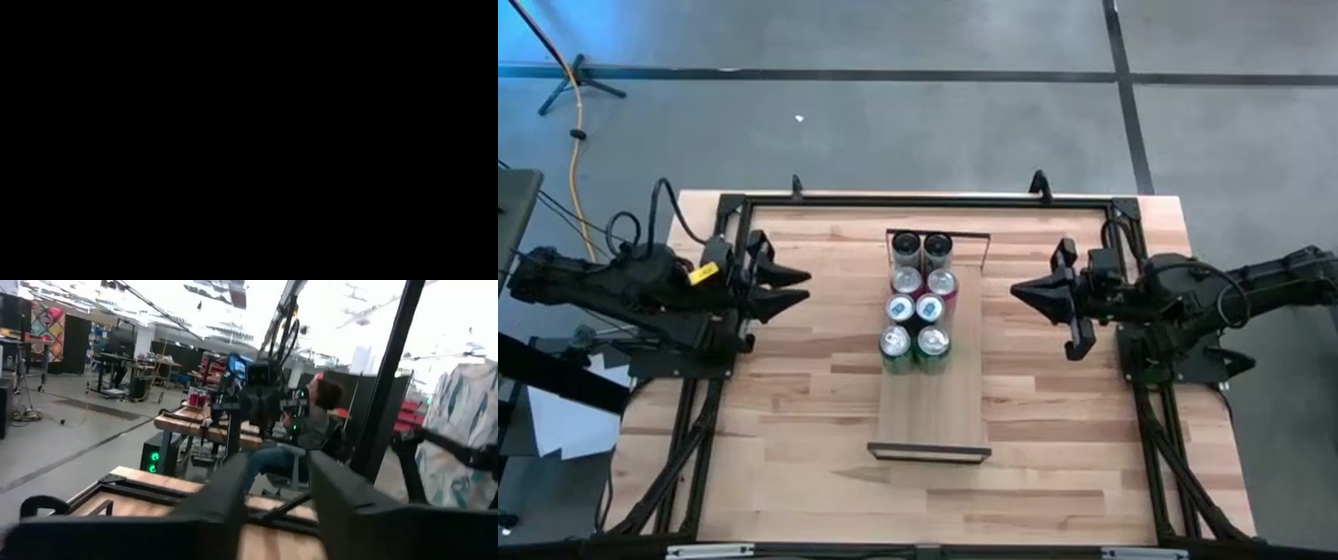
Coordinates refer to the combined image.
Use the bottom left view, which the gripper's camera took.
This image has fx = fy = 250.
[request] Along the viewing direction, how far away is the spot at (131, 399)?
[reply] Roughly 5.45 metres
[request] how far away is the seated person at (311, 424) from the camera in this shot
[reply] Roughly 2.10 metres
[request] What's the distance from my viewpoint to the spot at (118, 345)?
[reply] Roughly 5.19 metres
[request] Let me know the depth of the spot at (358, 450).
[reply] Roughly 0.73 metres
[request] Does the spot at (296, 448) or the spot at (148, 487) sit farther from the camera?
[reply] The spot at (296, 448)
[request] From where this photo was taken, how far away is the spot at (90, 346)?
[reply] Roughly 5.19 metres
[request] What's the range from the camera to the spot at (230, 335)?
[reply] Roughly 5.21 metres
